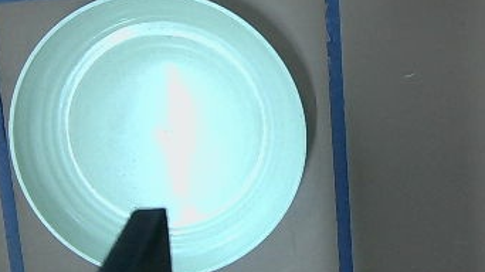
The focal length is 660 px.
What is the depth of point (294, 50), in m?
0.459
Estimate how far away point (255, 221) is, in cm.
45.8
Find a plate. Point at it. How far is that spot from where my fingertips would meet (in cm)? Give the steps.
Where the fingertips would meet: at (368, 221), depth ≈ 15.9 cm
Plate: at (153, 98), depth ≈ 45.9 cm
Forward = object depth - fingertip depth = 45.9 - 15.9 = 30.0 cm
Right of the fingertips ≈ -12.6 cm
Down from the fingertips ≈ -1.2 cm
Straight-line distance = sqrt(forward^2 + right^2 + down^2) = sqrt(30.0^2 + (-12.6)^2 + (-1.2)^2) = 32.6 cm
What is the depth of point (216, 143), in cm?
46.3
